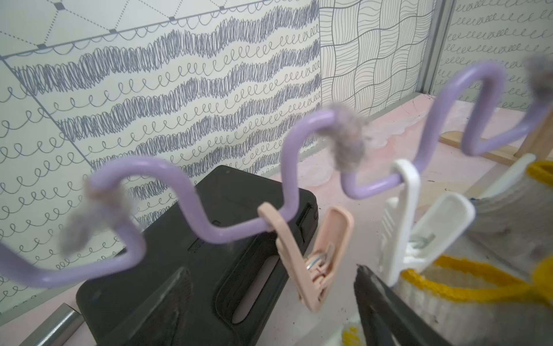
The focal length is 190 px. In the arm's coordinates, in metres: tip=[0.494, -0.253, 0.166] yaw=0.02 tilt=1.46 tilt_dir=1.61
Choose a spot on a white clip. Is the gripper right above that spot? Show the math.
White clip: pixel (431, 244)
Where the gripper would land: (296, 344)
Error right in the image: about 0.076 m
Error up in the image: about 0.004 m
Image right, in the arm's axes = (cos(yaw), sin(yaw)) = (cos(0.02), sin(0.02)) = (1.000, 0.020)
Image up, in the arm's axes = (-sin(yaw), cos(yaw)) = (-0.020, 1.000)
Move = error right * image right + error up * image up = 0.076 * (1.000, 0.020) + 0.004 * (-0.020, 1.000) = (0.076, 0.006) m
New position = tip + move = (0.494, -0.253) + (0.076, 0.006) = (0.570, -0.247) m
Distance to move = sqrt(0.076^2 + 0.006^2) = 0.076 m
Lined up (within 0.02 m)? 0.076 >= 0.02, so no
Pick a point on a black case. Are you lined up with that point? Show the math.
Black case: pixel (223, 267)
Where the gripper would land: (296, 344)
Error right in the image: about -0.066 m
Error up in the image: about 0.059 m
Image right, in the arm's axes = (cos(yaw), sin(yaw)) = (cos(0.02), sin(0.02)) = (1.000, 0.020)
Image up, in the arm's axes = (-sin(yaw), cos(yaw)) = (-0.020, 1.000)
Move = error right * image right + error up * image up = -0.066 * (1.000, 0.020) + 0.059 * (-0.020, 1.000) = (-0.067, 0.058) m
New position = tip + move = (0.494, -0.253) + (-0.067, 0.058) = (0.427, -0.195) m
Distance to move = sqrt((-0.067)^2 + 0.058^2) = 0.089 m
Lined up (within 0.02 m)? 0.089 >= 0.02, so no
